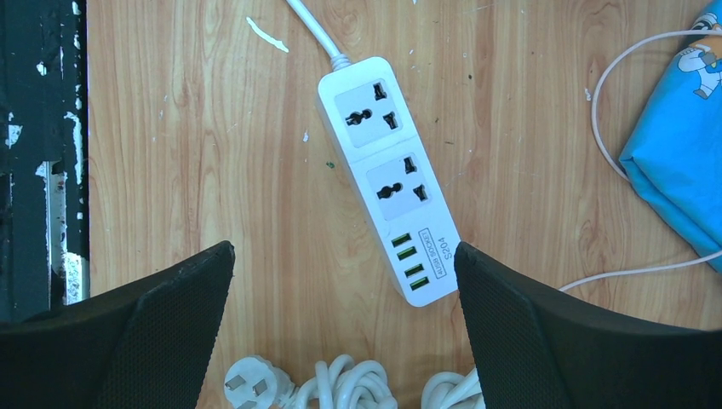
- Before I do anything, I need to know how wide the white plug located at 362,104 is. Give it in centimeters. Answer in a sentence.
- The white plug located at 362,104 is approximately 5 cm in width.
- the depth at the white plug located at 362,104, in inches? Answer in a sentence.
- In this image, the depth of the white plug located at 362,104 is roughly 9 in.
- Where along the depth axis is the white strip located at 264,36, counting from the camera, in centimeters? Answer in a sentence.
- The white strip located at 264,36 appears at a camera distance of 24 cm.
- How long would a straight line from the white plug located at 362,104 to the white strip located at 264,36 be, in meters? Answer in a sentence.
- The segment joining the white plug located at 362,104 and the white strip located at 264,36 has a length of 0.08 m.
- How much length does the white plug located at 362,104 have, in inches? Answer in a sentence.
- End to end, the white plug located at 362,104 spans about 6 in.
